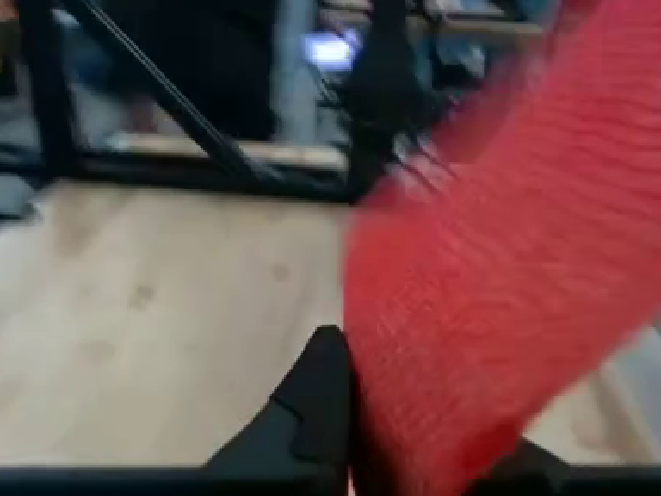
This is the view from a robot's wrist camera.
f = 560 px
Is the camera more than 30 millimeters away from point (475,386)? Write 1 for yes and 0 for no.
1
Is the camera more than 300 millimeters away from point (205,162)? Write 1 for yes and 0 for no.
1
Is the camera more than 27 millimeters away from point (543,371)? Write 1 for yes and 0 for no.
1
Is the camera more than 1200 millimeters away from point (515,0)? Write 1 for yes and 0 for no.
1
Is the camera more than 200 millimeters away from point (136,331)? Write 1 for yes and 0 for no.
1
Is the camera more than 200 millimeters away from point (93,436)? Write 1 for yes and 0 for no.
1
